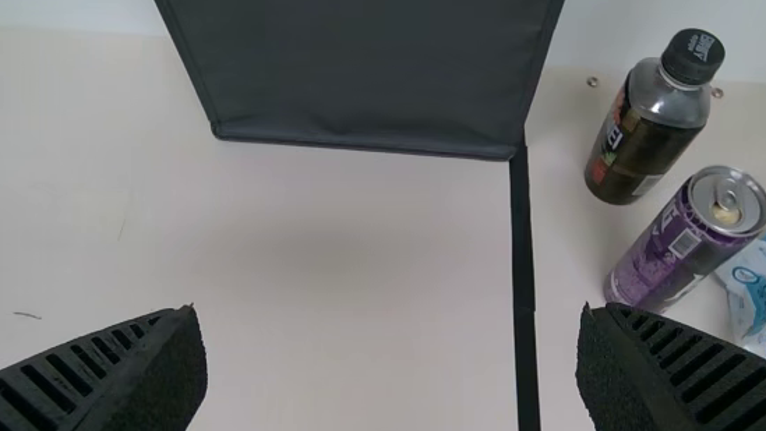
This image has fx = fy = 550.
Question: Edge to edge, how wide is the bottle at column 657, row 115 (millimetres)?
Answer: Roughly 70mm.

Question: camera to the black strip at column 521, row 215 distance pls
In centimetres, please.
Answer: The depth is 51.8cm.

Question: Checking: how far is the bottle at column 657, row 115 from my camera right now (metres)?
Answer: Roughly 0.423m.

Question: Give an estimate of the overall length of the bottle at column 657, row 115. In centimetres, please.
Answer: Probably 16.8cm.

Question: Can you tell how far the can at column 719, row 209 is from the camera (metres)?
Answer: I'd estimate 0.353m.

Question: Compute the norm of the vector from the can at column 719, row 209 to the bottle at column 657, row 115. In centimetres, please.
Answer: I'd say 10.9cm.

